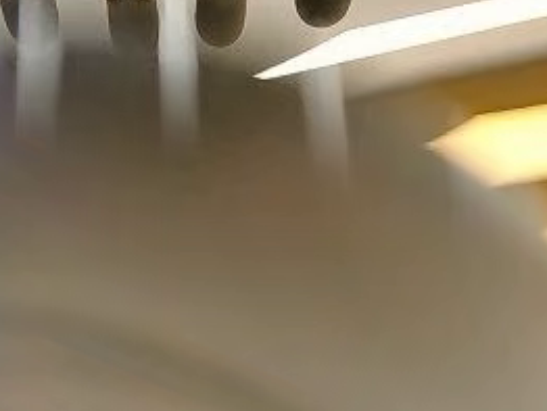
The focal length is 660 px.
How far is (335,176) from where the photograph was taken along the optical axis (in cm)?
14.3

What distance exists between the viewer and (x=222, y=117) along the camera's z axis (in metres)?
0.139

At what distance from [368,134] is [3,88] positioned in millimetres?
78

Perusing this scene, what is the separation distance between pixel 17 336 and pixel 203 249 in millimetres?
51

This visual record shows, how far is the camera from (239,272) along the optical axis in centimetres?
14.6

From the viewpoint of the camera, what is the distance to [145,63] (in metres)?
0.138

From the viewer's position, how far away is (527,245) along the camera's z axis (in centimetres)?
15.3

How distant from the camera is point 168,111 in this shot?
0.137m

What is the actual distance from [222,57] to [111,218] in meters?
0.042

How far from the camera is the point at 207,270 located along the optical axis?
14.6cm

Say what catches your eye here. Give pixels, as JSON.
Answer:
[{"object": "plate", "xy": [264, 378]}]

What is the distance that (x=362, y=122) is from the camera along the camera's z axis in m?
0.138

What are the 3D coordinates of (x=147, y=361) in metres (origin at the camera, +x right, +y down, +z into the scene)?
(-0.029, 0.037, 0.151)

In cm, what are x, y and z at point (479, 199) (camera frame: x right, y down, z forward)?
(4.2, -0.1, 14.8)

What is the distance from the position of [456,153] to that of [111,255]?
76mm
